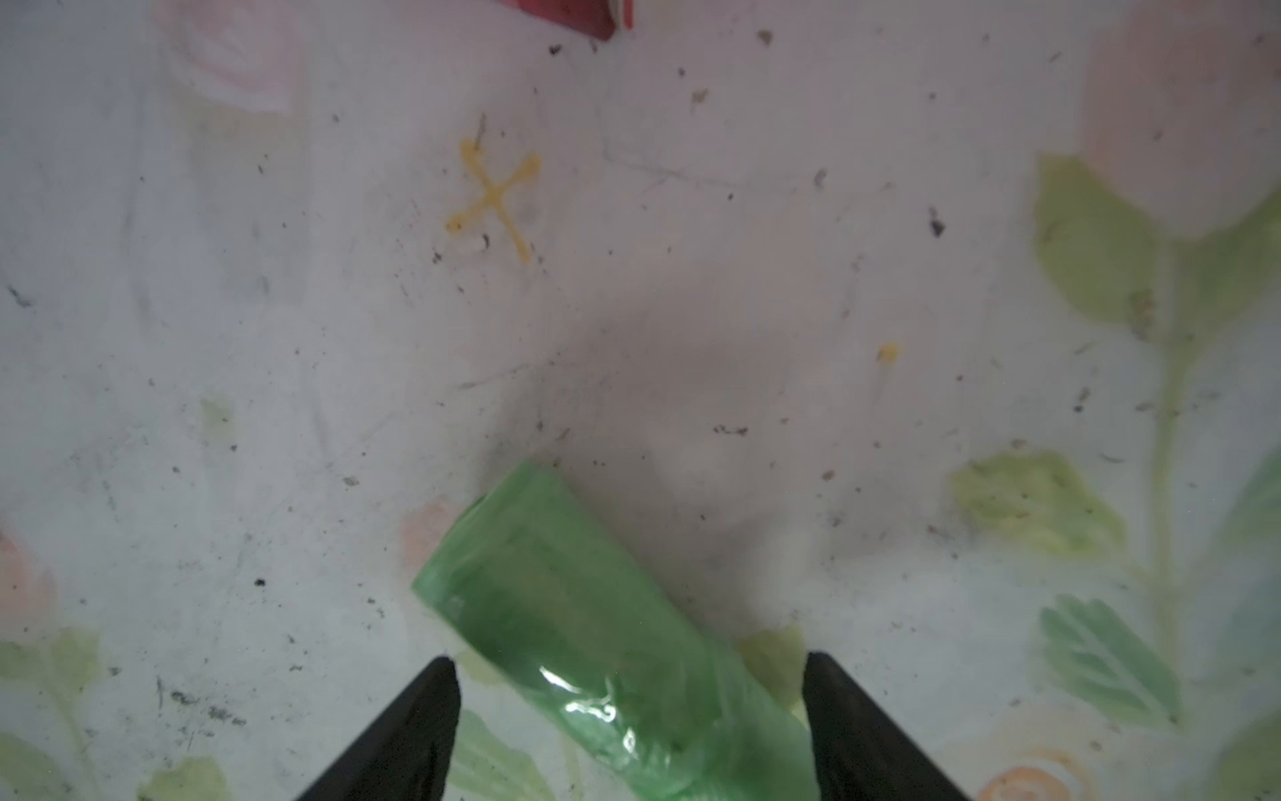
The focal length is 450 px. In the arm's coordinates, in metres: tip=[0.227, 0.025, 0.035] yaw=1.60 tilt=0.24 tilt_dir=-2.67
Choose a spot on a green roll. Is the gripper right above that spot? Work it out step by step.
Green roll: pixel (596, 638)
Where the gripper would land: (632, 674)
Error right in the picture ≈ -0.007 m
Error up in the picture ≈ 0.010 m
Picture right, in the arm's axes = (cos(yaw), sin(yaw)) = (cos(1.60), sin(1.60)) = (-0.029, 1.000)
Picture up, in the arm's axes = (-sin(yaw), cos(yaw)) = (-1.000, -0.029)
Move = error right × picture right + error up × picture up = -0.007 × (-0.029, 1.000) + 0.010 × (-1.000, -0.029) = (-0.010, -0.007) m
New position = tip + move = (0.227, 0.025) + (-0.010, -0.007) = (0.217, 0.018) m
Length of the move = √((-0.010)² + (-0.007)²) = 0.012 m
Lined up (within 0.02 m)? 0.012 < 0.02, so yes
